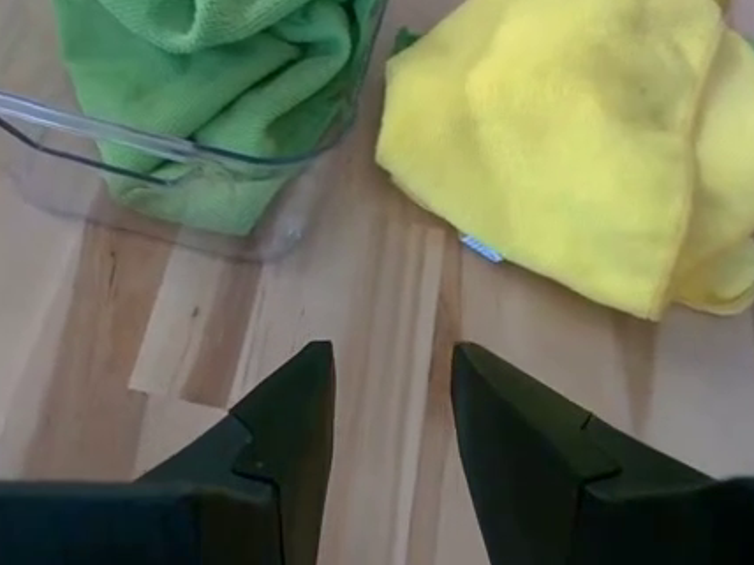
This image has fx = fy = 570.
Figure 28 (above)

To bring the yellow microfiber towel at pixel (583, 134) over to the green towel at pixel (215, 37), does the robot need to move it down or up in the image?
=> Up.
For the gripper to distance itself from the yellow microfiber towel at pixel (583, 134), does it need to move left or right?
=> Left.
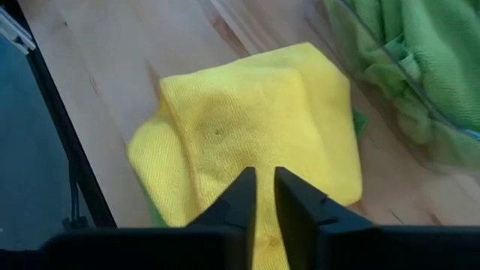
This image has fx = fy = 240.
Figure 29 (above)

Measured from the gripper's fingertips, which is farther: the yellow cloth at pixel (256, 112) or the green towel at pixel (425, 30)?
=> The green towel.
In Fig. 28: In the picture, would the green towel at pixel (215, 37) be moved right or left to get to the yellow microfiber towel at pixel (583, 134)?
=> Right.
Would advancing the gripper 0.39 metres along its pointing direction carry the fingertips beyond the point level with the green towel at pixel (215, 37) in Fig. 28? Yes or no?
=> Yes.
